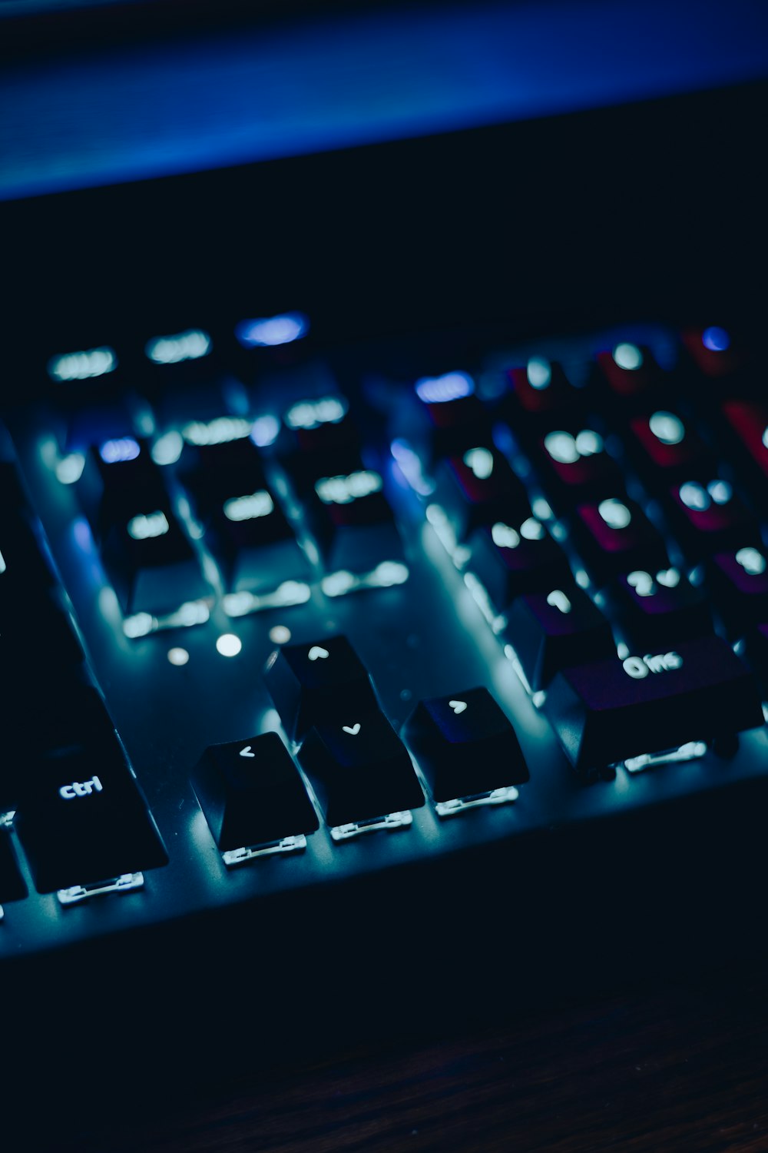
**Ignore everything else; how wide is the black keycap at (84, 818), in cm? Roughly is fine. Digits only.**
2

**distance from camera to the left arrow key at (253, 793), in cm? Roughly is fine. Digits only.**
26

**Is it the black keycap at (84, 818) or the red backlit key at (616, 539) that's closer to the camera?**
black keycap

